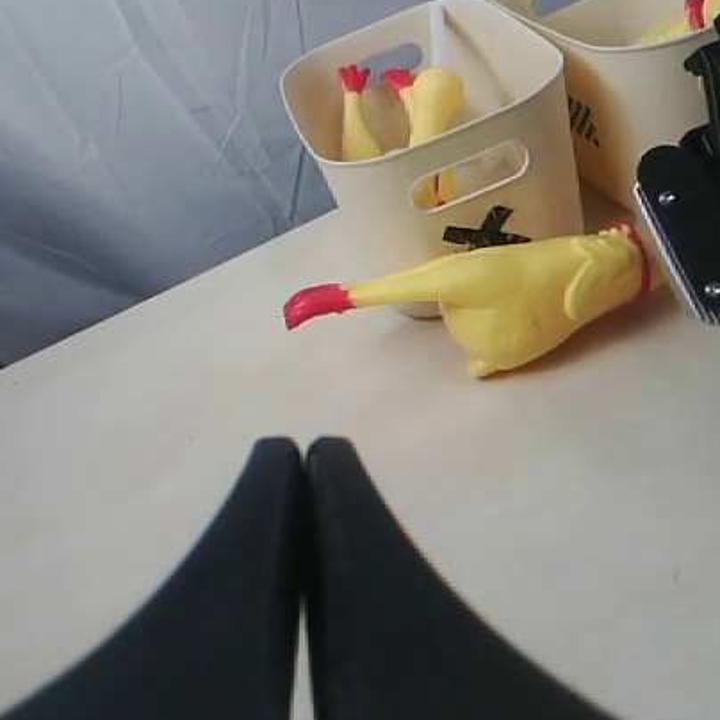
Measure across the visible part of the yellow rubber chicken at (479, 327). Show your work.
True size: about 8.1 cm
Opposite edges: (461, 253), (490, 373)
Size in the image = sqrt((490 - 461)^2 + (373 - 253)^2) = 123 px
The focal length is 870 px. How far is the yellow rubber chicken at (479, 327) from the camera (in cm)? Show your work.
Distance = focal length * true size / size in the image = 870 * 8.1 / 123 = 57.3 cm
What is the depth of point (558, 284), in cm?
52.4
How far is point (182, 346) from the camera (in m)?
0.725
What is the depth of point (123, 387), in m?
0.708
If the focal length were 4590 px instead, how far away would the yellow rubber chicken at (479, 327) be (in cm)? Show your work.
Distance = focal length * true size / size in the image = 4590 * 8.1 / 123 = 302.3 cm
